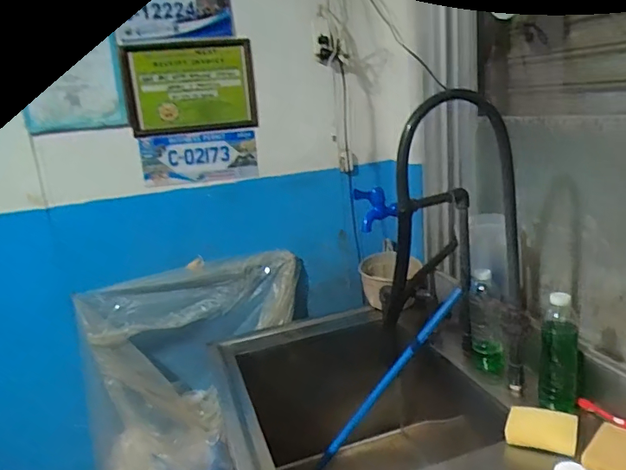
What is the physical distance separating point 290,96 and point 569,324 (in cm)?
89.7

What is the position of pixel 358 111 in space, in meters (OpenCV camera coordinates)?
(0.124, -0.336, 1.366)

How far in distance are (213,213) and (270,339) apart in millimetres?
374

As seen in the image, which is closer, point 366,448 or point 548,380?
point 548,380

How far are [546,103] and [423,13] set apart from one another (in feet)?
1.415

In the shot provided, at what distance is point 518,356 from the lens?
0.917m

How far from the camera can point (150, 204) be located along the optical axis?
1.192 metres

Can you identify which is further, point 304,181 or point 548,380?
point 304,181

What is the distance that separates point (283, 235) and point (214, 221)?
0.221m

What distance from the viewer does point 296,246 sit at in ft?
4.955

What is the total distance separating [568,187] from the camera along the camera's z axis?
99.7 centimetres

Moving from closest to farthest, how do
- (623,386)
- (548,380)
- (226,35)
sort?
1. (623,386)
2. (548,380)
3. (226,35)

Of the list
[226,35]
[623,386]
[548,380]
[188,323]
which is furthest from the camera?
[188,323]

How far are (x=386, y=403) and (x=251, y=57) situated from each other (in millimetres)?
972

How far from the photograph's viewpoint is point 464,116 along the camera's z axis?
52.09 inches

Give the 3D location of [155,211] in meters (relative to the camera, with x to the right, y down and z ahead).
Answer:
(-0.383, -0.058, 1.215)

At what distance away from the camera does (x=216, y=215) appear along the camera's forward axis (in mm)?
1379

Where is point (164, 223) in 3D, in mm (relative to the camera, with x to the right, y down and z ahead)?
(-374, -29, 1260)

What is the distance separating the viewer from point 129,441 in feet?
4.288

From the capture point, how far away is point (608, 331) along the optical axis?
96.6 cm

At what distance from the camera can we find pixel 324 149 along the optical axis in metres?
1.429

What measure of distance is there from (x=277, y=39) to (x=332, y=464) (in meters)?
1.095

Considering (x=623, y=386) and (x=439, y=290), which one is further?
(x=439, y=290)
